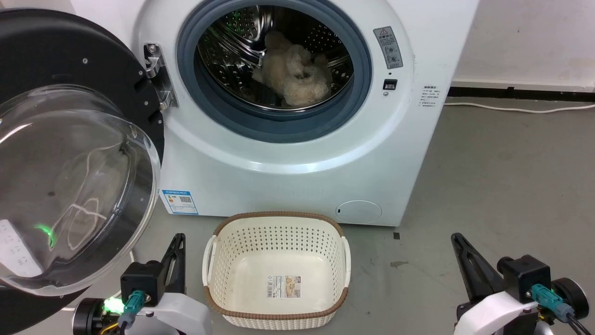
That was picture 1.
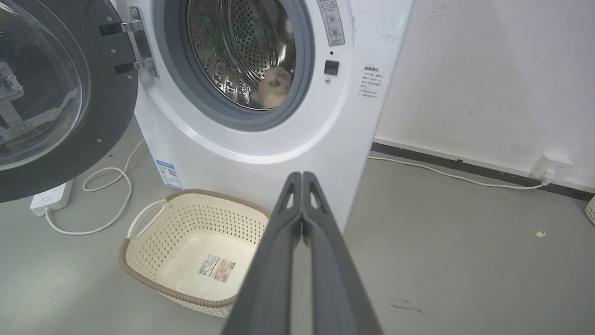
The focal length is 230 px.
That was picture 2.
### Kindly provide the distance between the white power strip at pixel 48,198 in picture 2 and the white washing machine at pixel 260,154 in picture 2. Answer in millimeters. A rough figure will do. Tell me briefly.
approx 759 millimetres

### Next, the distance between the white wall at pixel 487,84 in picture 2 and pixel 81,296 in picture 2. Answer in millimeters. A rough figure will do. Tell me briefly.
It's about 1335 millimetres.

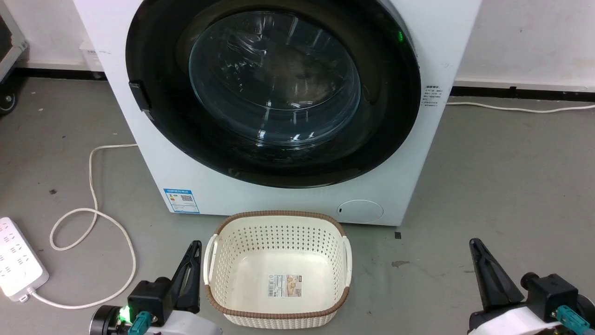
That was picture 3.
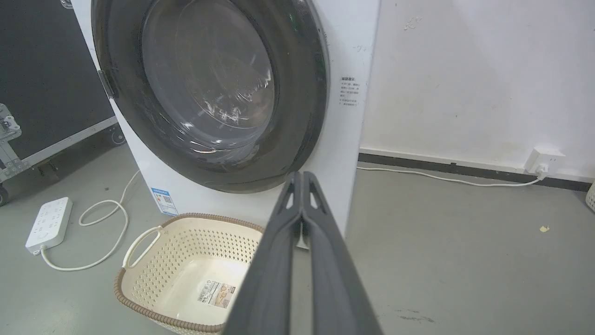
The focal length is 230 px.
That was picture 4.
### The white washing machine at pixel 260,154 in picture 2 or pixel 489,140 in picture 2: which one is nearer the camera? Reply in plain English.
Going with the white washing machine at pixel 260,154 in picture 2.

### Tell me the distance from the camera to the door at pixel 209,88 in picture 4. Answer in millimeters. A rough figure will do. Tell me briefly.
Roughly 498 millimetres from the viewpoint.

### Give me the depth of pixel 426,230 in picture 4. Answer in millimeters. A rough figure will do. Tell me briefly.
It's about 727 millimetres away.

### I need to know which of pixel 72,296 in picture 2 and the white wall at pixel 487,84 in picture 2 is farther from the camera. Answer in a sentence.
The white wall at pixel 487,84 in picture 2, it's more distant.

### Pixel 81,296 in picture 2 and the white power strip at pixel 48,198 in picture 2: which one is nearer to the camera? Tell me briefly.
That would be pixel 81,296 in picture 2.

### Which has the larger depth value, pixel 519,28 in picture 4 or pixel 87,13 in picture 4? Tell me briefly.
Pixel 519,28 in picture 4 is the farther one.

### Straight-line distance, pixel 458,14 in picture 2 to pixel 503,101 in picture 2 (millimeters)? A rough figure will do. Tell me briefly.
It's about 335 millimetres.

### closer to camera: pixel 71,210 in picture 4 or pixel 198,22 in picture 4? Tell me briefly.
Pixel 198,22 in picture 4 is nearer the lens.

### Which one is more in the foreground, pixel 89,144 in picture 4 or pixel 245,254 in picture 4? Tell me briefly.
Pixel 245,254 in picture 4 is in front.

